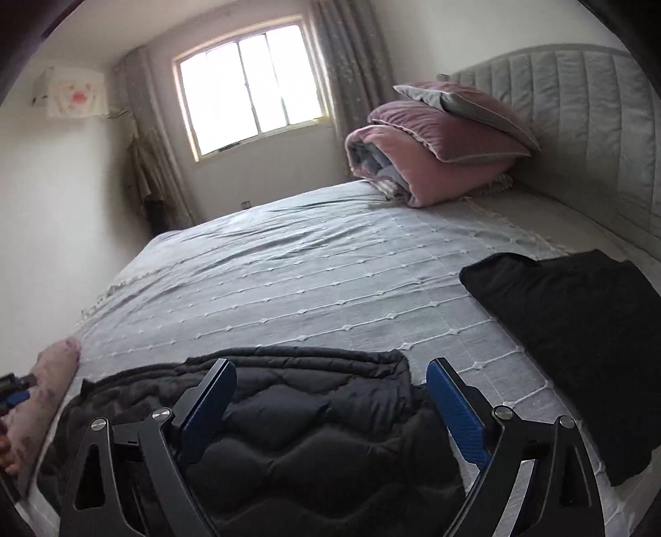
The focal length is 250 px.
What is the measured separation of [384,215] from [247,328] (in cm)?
57.3

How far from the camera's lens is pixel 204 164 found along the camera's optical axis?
200.2cm

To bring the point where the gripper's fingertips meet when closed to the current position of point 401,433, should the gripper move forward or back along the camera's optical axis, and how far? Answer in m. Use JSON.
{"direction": "forward", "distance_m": 0.074}

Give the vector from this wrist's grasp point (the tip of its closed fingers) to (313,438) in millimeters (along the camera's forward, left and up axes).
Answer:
(87, 17, -106)

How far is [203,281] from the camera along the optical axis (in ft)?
2.168

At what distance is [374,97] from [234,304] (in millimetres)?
2186

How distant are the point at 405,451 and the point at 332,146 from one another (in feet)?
8.020

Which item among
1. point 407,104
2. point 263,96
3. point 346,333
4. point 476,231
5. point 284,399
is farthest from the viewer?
point 263,96

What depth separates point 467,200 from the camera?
30.10 inches

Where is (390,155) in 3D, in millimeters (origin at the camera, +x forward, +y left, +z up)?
(780, -207, 468)

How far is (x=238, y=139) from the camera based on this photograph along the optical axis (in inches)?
79.18

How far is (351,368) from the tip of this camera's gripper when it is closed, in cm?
17.4

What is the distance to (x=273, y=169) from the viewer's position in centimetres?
216.1

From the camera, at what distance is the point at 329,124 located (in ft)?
6.570

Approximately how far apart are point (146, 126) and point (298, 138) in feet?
4.919

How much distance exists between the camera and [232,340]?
0.421 metres

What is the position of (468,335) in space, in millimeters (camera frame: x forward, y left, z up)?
(322, -197, -64)

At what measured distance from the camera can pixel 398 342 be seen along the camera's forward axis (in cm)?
35.0

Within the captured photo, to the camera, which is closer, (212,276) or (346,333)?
(346,333)

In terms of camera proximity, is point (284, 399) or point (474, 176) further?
point (474, 176)

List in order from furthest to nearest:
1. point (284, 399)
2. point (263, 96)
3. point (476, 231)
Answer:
point (263, 96), point (476, 231), point (284, 399)

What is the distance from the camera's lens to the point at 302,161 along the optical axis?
2163mm

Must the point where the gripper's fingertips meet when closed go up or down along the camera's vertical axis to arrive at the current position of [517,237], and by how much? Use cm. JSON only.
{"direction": "up", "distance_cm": 16.9}

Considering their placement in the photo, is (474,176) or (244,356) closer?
(244,356)

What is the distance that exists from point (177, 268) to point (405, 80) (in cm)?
217.7

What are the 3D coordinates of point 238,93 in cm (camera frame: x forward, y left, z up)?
(176.5, 87.9, 187.0)

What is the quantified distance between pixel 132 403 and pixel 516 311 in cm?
56.6
